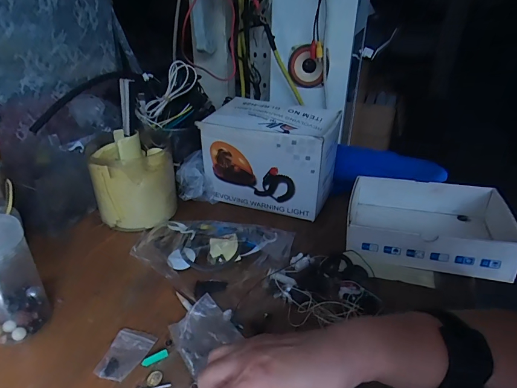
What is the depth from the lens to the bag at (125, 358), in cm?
34.5
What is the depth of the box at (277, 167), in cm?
59.2
